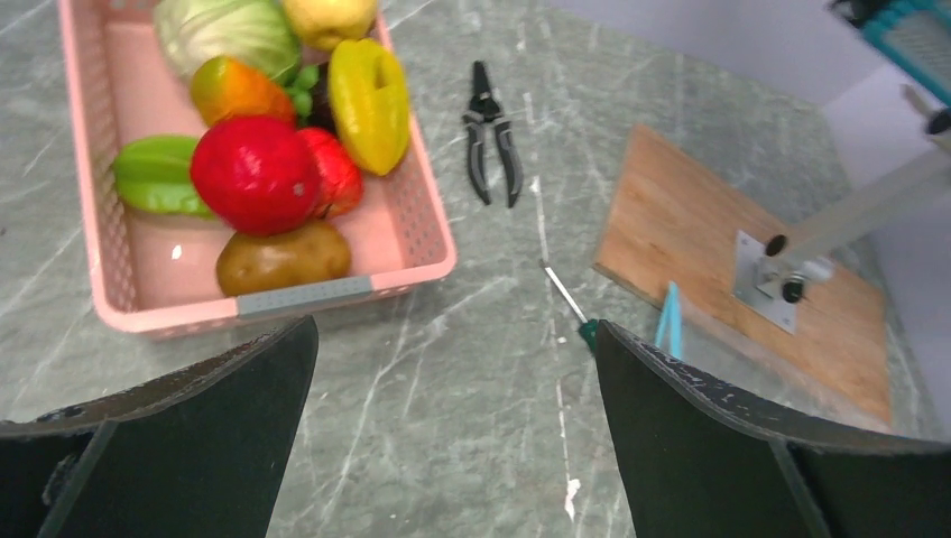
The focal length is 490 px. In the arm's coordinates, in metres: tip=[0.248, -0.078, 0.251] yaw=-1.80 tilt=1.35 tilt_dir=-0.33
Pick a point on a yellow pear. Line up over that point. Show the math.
Yellow pear: at (328, 21)
Spot straight below the gripper: (330, 425)
Offset right in the image ≈ -0.055 m
Offset up in the image ≈ 0.270 m
Image right, in the arm's axes = (cos(yaw), sin(yaw)) = (cos(-1.80), sin(-1.80)) = (-0.227, -0.974)
Image up, in the arm's axes = (-sin(yaw), cos(yaw)) = (0.974, -0.227)
Move = offset right × image right + offset up × image up = -0.055 × (-0.227, -0.974) + 0.270 × (0.974, -0.227) = (0.275, -0.008) m
New position = tip + move = (0.248, -0.078) + (0.275, -0.008) = (0.523, -0.086) m
Length of the move = √(0.275² + (-0.008)²) = 0.275 m
Lined up already (within 0.02 m)? 0.275 ≥ 0.02, so no
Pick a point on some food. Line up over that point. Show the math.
Food: at (302, 257)
Spot straight below the gripper: (330, 425)
Offset right in the image ≈ -0.042 m
Offset up in the image ≈ 0.099 m
Image right, in the arm's axes = (cos(yaw), sin(yaw)) = (cos(-1.80), sin(-1.80)) = (-0.227, -0.974)
Image up, in the arm's axes = (-sin(yaw), cos(yaw)) = (0.974, -0.227)
Move = offset right × image right + offset up × image up = -0.042 × (-0.227, -0.974) + 0.099 × (0.974, -0.227) = (0.106, 0.018) m
New position = tip + move = (0.248, -0.078) + (0.106, 0.018) = (0.354, -0.060) m
Length of the move = √(0.106² + 0.018²) = 0.108 m
Lined up already (within 0.02 m)? 0.108 ≥ 0.02, so no
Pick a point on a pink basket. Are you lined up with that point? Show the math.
Pink basket: at (159, 243)
Spot straight below the gripper: (330, 425)
Offset right in the image ≈ -0.135 m
Offset up in the image ≈ 0.114 m
Image right, in the arm's axes = (cos(yaw), sin(yaw)) = (cos(-1.80), sin(-1.80)) = (-0.227, -0.974)
Image up, in the arm's axes = (-sin(yaw), cos(yaw)) = (0.974, -0.227)
Move = offset right × image right + offset up × image up = -0.135 × (-0.227, -0.974) + 0.114 × (0.974, -0.227) = (0.142, 0.106) m
New position = tip + move = (0.248, -0.078) + (0.142, 0.106) = (0.390, 0.028) m
Length of the move = √(0.142² + 0.106²) = 0.177 m
Lined up (within 0.02 m)? 0.177 ≥ 0.02, so no
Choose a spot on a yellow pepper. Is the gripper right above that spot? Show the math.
Yellow pepper: at (368, 92)
Spot straight below the gripper: (330, 425)
Offset right in the image ≈ -0.019 m (as if seen from straight overhead; perspective puts the point's pixel right of the landing spot)
Offset up in the image ≈ 0.210 m
Image right, in the arm's axes = (cos(yaw), sin(yaw)) = (cos(-1.80), sin(-1.80)) = (-0.227, -0.974)
Image up, in the arm's axes = (-sin(yaw), cos(yaw)) = (0.974, -0.227)
Move = offset right × image right + offset up × image up = -0.019 × (-0.227, -0.974) + 0.210 × (0.974, -0.227) = (0.209, -0.029) m
New position = tip + move = (0.248, -0.078) + (0.209, -0.029) = (0.457, -0.107) m
Length of the move = √(0.209² + (-0.029)²) = 0.211 m
Lined up (within 0.02 m)? 0.211 ≥ 0.02, so no
